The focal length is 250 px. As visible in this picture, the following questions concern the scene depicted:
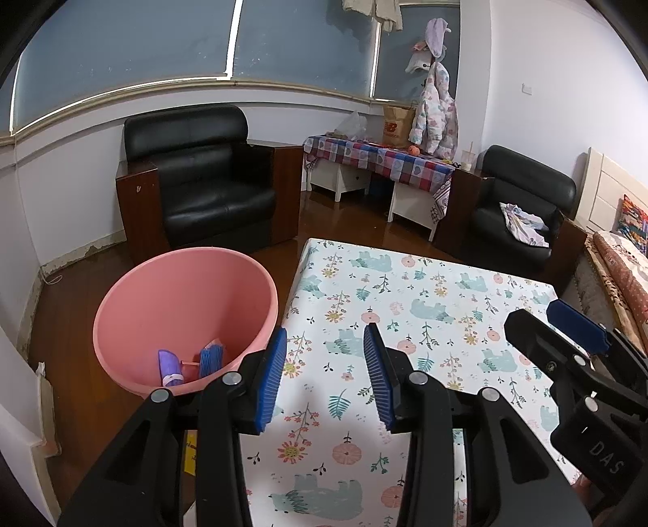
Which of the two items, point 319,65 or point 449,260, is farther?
point 319,65

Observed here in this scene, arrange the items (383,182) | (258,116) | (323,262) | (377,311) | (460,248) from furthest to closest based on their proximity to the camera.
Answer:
(383,182)
(258,116)
(460,248)
(323,262)
(377,311)

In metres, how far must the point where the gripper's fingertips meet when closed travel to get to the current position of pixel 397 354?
0.048

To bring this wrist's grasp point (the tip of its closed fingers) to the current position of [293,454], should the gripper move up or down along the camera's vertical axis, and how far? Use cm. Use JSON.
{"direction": "down", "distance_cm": 11.2}

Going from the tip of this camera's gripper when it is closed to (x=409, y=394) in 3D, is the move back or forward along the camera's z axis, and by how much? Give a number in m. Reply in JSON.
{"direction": "back", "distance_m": 0.058}

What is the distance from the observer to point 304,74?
5.193ft

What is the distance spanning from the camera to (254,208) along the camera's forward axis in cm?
109.8

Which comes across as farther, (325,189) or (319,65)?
(325,189)

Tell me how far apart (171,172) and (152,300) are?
1134 millimetres

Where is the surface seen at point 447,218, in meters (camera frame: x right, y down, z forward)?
(0.745, -0.295, 1.375)

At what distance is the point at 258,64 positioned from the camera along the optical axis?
129.7 centimetres

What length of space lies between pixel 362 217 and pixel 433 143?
816 mm

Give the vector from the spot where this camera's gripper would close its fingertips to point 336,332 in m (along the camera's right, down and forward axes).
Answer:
(0.013, 0.038, 0.142)

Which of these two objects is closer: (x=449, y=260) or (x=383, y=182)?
(x=449, y=260)

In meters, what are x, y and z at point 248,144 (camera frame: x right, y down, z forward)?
(-0.423, -0.677, 1.213)

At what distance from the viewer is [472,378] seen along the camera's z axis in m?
0.223

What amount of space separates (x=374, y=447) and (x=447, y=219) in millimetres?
1473

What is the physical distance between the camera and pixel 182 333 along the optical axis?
0.339 metres

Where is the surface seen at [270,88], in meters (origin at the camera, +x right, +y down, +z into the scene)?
(-0.398, -1.306, 1.456)

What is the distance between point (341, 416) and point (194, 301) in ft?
0.884

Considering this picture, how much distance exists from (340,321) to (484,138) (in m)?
2.081

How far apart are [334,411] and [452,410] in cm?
15.6

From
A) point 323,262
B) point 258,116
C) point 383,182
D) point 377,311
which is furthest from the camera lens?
point 383,182

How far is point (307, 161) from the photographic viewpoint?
2.081 metres

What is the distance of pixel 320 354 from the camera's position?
0.246 m

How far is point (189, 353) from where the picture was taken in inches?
13.83

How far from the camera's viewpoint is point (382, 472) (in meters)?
0.145
